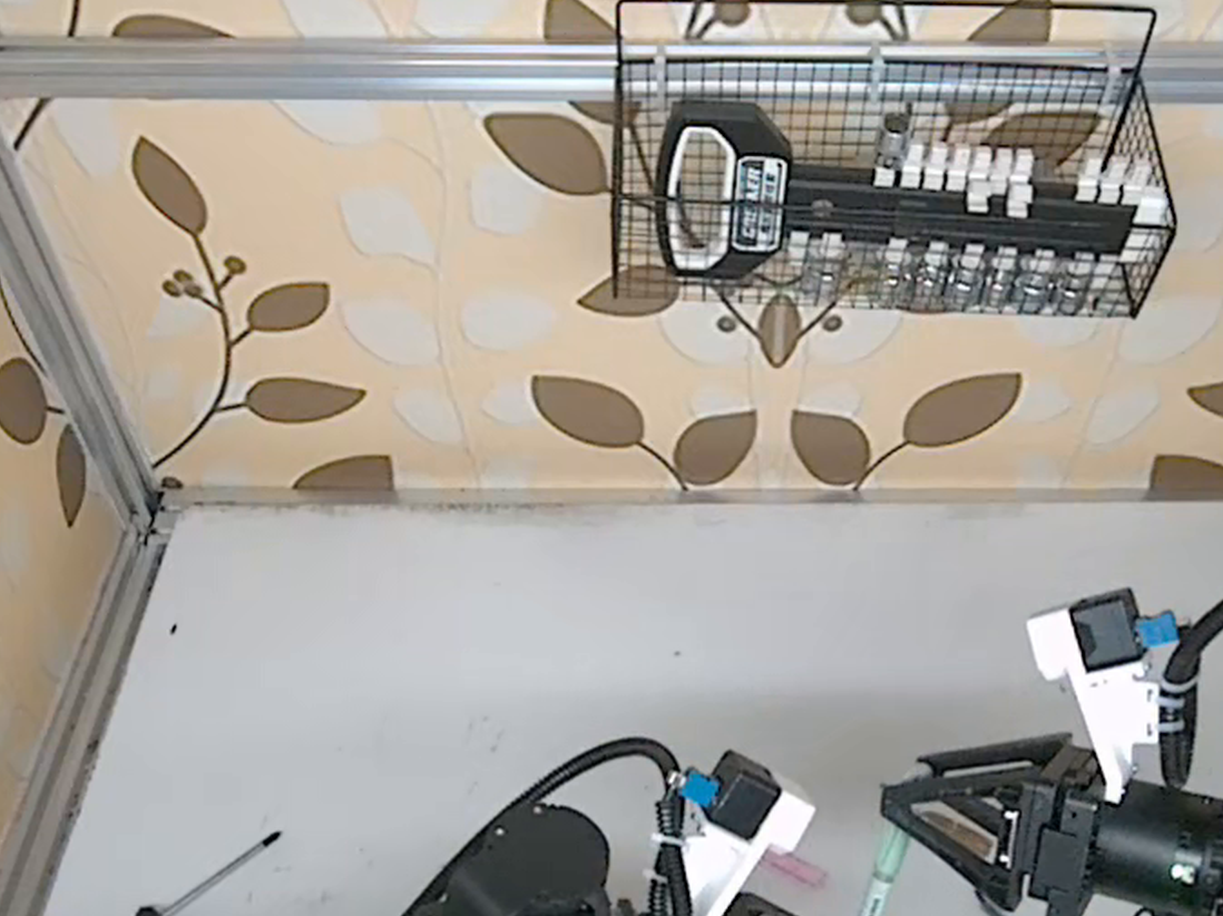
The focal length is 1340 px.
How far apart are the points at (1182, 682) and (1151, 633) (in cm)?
2.6
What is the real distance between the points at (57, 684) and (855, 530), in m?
0.715
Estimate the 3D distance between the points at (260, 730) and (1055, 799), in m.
0.704
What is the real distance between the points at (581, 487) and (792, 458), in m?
0.199
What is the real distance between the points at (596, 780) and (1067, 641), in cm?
25.7
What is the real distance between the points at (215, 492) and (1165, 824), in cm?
97.1
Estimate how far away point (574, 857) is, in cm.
58.5
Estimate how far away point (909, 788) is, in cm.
63.7
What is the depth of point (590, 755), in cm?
71.1
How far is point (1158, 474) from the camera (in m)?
1.243
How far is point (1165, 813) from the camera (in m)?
0.599
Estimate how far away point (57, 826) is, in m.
1.040
